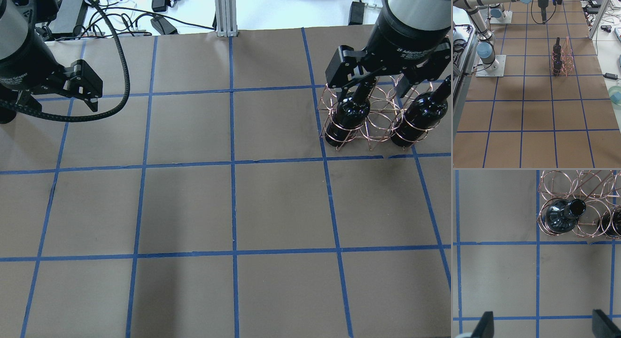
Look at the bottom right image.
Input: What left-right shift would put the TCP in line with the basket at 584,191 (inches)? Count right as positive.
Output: 6.1
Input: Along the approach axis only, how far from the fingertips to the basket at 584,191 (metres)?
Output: 0.358
